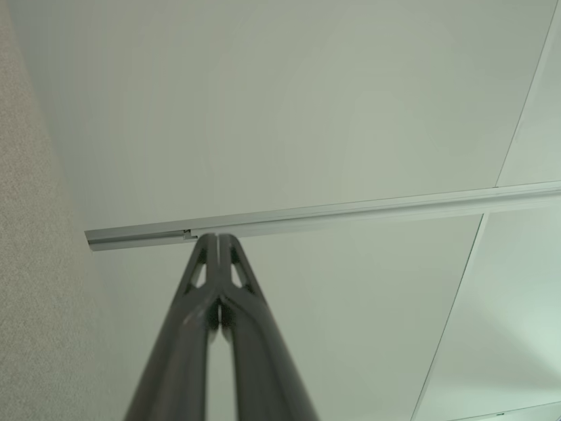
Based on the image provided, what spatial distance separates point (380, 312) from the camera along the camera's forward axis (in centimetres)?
109.2

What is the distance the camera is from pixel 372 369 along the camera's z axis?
123.0 cm

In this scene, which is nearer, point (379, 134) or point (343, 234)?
point (379, 134)

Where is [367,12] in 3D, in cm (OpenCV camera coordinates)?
(16.3, -37.3, 65.5)

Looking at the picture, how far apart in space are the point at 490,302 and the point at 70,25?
1389mm

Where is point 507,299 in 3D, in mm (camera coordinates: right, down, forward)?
(748, 296, 1190)

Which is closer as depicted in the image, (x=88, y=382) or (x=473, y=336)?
(x=88, y=382)

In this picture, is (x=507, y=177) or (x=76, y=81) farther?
(x=507, y=177)

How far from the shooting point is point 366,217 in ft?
2.950

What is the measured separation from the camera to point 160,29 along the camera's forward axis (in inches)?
22.67

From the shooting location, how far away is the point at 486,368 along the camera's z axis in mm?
1390

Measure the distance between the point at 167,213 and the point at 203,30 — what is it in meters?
0.394

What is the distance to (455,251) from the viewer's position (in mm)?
1036

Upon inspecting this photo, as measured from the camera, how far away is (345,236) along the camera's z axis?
0.915 m

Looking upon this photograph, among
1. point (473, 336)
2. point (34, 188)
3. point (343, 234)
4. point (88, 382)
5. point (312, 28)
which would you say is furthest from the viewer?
point (473, 336)

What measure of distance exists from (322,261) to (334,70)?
0.488 meters

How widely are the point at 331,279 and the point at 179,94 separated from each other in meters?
0.648

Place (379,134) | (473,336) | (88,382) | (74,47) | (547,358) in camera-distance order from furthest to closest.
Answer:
(547,358), (473,336), (379,134), (74,47), (88,382)

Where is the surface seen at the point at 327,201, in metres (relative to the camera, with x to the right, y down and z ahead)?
(0.116, -0.023, 0.846)

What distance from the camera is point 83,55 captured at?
0.557 m

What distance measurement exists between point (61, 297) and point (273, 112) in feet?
1.766

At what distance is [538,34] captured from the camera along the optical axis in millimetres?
747

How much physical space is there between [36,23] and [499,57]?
0.909m
